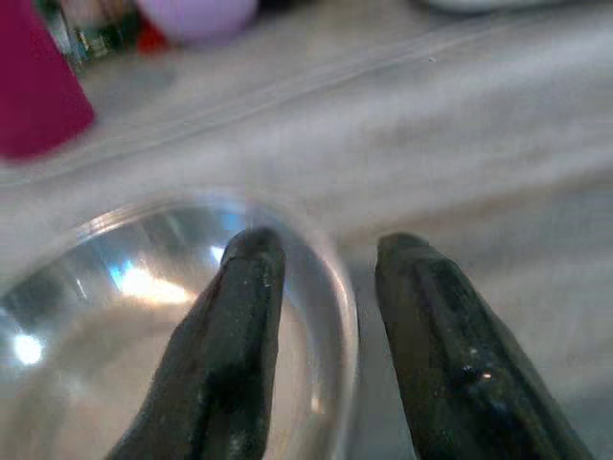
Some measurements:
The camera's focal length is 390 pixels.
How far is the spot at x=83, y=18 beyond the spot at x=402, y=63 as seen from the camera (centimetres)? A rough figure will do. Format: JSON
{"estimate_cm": 15}

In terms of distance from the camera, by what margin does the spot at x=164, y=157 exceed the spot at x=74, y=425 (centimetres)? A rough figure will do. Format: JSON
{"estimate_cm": 11}

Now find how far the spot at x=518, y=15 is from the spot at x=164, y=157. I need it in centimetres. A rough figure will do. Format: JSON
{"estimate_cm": 27}

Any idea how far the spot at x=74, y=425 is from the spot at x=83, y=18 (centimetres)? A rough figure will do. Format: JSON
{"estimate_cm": 44}

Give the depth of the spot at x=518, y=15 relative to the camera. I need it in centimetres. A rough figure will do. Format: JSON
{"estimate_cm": 28}

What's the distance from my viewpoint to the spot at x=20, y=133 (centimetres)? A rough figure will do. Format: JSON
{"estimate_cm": 28}

